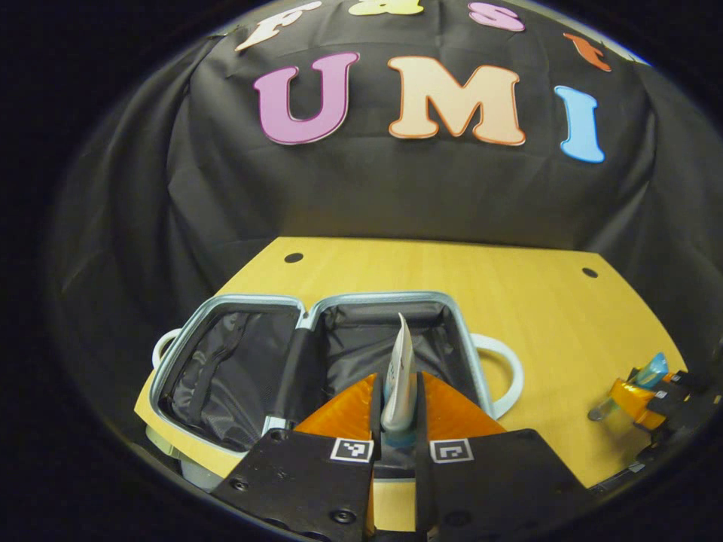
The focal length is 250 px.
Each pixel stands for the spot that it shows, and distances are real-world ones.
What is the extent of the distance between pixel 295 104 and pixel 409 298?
0.61m

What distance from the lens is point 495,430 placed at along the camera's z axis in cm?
6.4

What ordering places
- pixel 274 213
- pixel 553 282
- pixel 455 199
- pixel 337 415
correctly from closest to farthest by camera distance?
pixel 337 415, pixel 553 282, pixel 455 199, pixel 274 213

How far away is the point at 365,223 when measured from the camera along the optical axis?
0.67 metres

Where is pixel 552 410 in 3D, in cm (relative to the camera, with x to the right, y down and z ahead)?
(25.4, 22.7, 20.0)

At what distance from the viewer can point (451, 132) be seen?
1.515 feet

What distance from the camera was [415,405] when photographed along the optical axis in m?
0.10

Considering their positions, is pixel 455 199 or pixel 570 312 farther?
pixel 455 199

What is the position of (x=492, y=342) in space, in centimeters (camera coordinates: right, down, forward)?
(18.2, 11.6, 28.9)

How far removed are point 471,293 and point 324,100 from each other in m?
0.63

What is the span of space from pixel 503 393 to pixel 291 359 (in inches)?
11.39

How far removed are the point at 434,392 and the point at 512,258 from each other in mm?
599

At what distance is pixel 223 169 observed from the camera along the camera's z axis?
0.61m

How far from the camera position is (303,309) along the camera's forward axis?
364 millimetres

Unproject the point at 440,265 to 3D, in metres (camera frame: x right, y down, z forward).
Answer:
(0.192, -0.016, 0.567)

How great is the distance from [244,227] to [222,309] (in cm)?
43.1

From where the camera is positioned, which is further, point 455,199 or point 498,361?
point 455,199

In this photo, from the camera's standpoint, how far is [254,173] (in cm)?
61.6

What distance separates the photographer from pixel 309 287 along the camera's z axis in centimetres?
54.3

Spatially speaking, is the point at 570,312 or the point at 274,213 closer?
the point at 570,312

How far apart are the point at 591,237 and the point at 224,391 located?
3.450 feet

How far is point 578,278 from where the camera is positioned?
44.3 cm

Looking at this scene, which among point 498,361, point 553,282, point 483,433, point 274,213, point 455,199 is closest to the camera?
point 483,433
